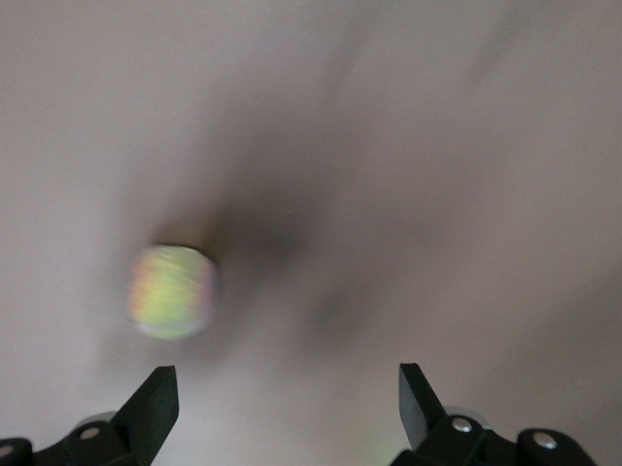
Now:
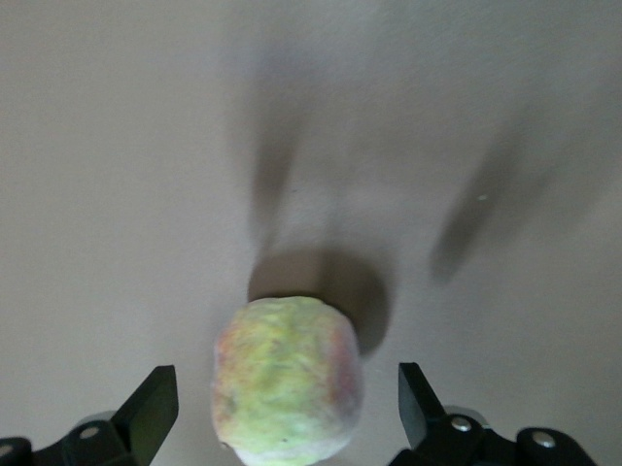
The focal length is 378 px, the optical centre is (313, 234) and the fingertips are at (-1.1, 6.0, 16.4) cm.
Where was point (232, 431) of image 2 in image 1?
[138, 313]
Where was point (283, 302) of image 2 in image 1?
[174, 254]
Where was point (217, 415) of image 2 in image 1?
[131, 303]
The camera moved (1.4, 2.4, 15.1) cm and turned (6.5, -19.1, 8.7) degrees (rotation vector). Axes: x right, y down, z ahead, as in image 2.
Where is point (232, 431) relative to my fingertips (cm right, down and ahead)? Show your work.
Match in image 1: (138, 313)
Lens distortion: small
With the camera's turn undone = (138, 313) rotated by (-6.5, 19.1, -8.7) degrees = (287, 366)
Shift in y = 366 - 431 = -65 px
Pixels from centre = 366 - 234 = 132 px
Depth = (focal length * move down - pixels from centre * move ahead) / shift = (378 * 2.4 - 132 * 15.1) / (-65) = (907.2 - 1993.2) / (-65) = -1086 / (-65) = 16.7 cm
Right of the camera ~ -3.6 cm
Down from the camera ~ 8.9 cm
From the fingertips = (right, down, depth) - fingertips = (-3.6, 8.9, 16.7) - (-1.1, 6.0, 16.4) = (-2.5, 2.9, 0.3) cm
If I closed now, would that point be between the fingertips? no
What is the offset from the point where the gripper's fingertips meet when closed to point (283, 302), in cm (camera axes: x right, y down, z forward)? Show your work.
Match in image 1: (174, 254)
Lens distortion: small
With the camera's turn undone = (174, 254) rotated by (-6.5, 19.1, -8.7) degrees = (312, 306)
Shift in x = 312 - 283 = 29 px
Pixels from centre = 312 - 313 = -1 px
Depth = (focal length * move right - pixels from centre * move ahead) / shift = (378 * 1.4 - (-1) * 15.1) / 29 = (529.2 - (-15.1)) / 29 = 544.3 / 29 = 18.8 cm
Right of the camera = (x - centre x) * depth / focal length = (283 - 313) * 18.8 / 378 = -1.5 cm
Down from the camera = (y - centre y) * depth / focal length = (302 - 234) * 18.8 / 378 = 3.4 cm
From the fingertips = (right, down, depth) - fingertips = (-1.5, 3.4, 18.8) - (-1.1, 6.0, 16.4) = (-0.4, -2.6, 2.4) cm
If I closed now, would that point be between the fingertips? no
